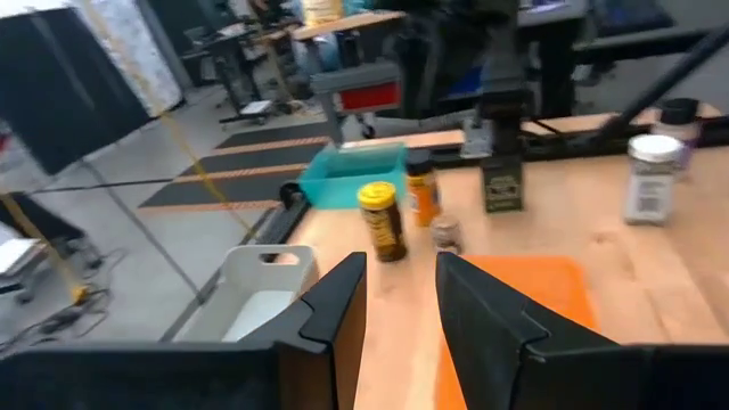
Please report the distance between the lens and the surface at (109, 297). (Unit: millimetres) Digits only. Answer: 2092
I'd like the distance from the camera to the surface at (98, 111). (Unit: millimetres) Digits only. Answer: 4582
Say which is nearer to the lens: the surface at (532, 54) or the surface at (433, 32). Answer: surface at (433, 32)
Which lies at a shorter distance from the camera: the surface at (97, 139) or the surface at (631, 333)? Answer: surface at (631, 333)
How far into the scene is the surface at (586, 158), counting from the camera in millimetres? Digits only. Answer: 625
